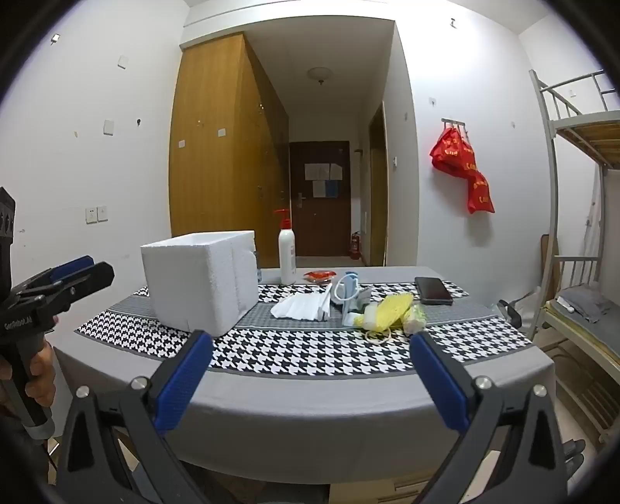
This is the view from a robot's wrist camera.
- Estimate how far from the lens the houndstooth cloth at 310,357 is. Give it in inches.
- roughly 13.0 inches
- Find the distance between the red snack packet at 320,275 and the camera. Give it in inches.
- roughly 25.3 inches
- I need to know which is nearer the camera, the black phone at 433,291 or the light blue pouch at 349,297.
- the light blue pouch
- quick q: the white foam box at 202,281 farther from cam than the white folded cloth at 300,308?
- no
- Please tell me the depth of the white pump bottle at 287,256 as seen from the camera. Give it in inches.
- roughly 24.3 inches
- nearer the camera? the spot at 214,201 or the spot at 365,182
- the spot at 214,201
- How far is the black phone at 433,291 to the red snack packet at 320,275 in inches?
- roughly 11.8 inches
- Find the depth of the spot at 172,140. Give it in inches.
- roughly 59.1 inches
